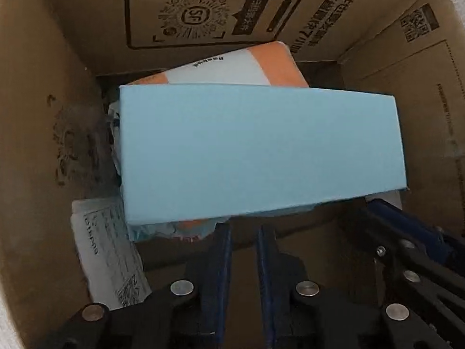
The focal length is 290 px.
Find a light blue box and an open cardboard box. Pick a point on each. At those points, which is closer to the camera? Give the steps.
Light blue box: pixel (261, 153), depth ≈ 12.8 cm
Open cardboard box: pixel (31, 70), depth ≈ 8.4 cm
Comparison: 8.4 < 12.8
Closer: open cardboard box
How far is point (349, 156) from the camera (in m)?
0.144
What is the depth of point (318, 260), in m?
0.278
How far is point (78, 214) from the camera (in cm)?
10.6
